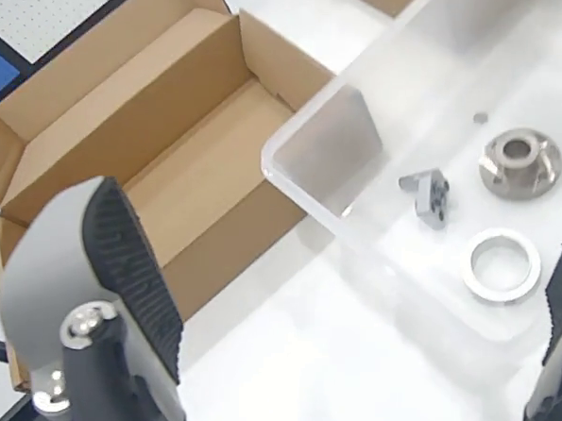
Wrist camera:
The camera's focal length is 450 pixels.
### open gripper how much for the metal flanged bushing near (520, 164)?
approx. 5.3cm

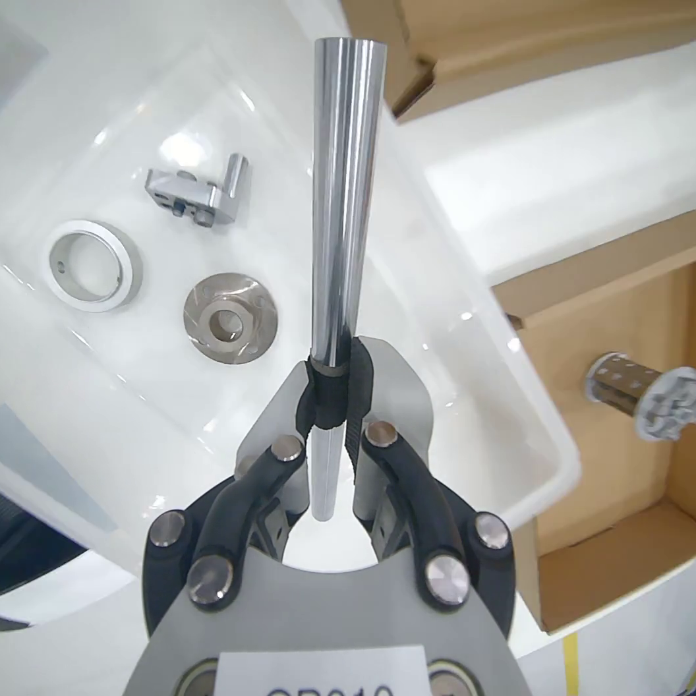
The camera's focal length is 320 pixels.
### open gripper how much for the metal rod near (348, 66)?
approx. 1.5cm

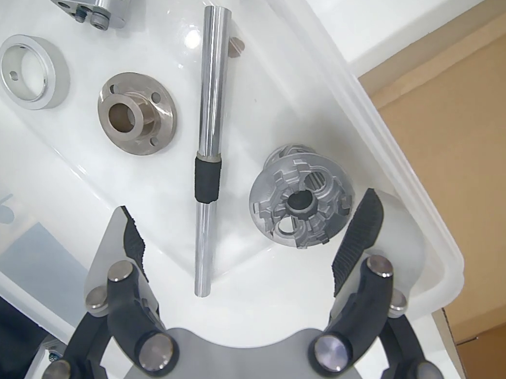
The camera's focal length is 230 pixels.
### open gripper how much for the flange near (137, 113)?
approx. 5.1cm

